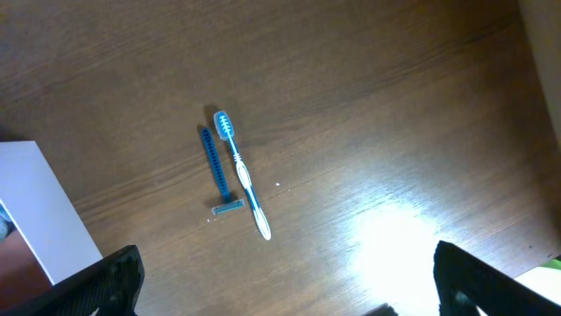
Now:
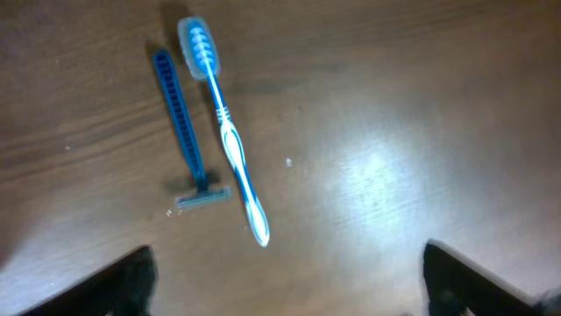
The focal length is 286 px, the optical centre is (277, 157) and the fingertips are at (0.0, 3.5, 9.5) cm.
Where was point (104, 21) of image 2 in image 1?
[178, 117]
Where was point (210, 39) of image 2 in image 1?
[229, 120]
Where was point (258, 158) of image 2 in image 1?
[258, 183]
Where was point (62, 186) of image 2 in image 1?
[150, 206]
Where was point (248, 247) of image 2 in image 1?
[258, 242]
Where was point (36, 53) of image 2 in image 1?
[146, 135]
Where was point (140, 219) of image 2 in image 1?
[191, 225]
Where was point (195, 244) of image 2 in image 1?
[224, 241]
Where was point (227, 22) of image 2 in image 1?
[237, 111]
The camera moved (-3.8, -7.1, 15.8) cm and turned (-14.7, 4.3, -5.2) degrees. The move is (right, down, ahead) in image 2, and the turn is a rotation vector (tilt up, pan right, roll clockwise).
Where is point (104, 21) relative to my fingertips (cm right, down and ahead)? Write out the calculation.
Same point in image 1: (178, 117)
Lens distortion: small
Corrected for the turn = (178, 117) rotated by (14.7, -4.3, 5.2) degrees = (152, 24)
Disparity in x = 152 − 104 = 48 px
Pixels from centre = 152 − 277 = -125 px
Depth = (focal length × move right − pixels from centre × move ahead) ÷ disparity = (286 × (-3.8) − (-125) × 15.8) ÷ 48 = (-1086.8 − (-1975)) ÷ 48 = 888.2 ÷ 48 = 18.5 cm
Right of the camera ≈ -11.4 cm
Down from the camera ≈ -8.9 cm
Offset = (right, down, depth) − fingertips = (-11.4, -8.9, 18.5) − (0.0, 3.5, 9.5) = (-11.4, -12.4, 9.0) cm
Between the fingers? no
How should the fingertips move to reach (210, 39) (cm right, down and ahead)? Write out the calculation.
Same point in image 1: (229, 120)
Lens distortion: small
Corrected for the turn = (229, 120) rotated by (14.7, -4.3, 5.2) degrees = (210, 34)
Disparity in y = 34 − 39 = -5 px, too small to triangulate
Depth ≈ 18.0 cm
Right of the camera = (x − centre x) × depth ÷ focal length = (210 − 277) × 18.0 ÷ 286 = -4.2 cm
Down from the camera = (y − centre y) × depth ÷ focal length = (39 − 157) × 18.0 ÷ 286 = -7.4 cm
Offset = (right, down, depth) − fingertips = (-4.2, -7.4, 18.0) − (0.0, 3.5, 9.5) = (-4.2, -10.9, 8.5) cm
Between the fingers? no
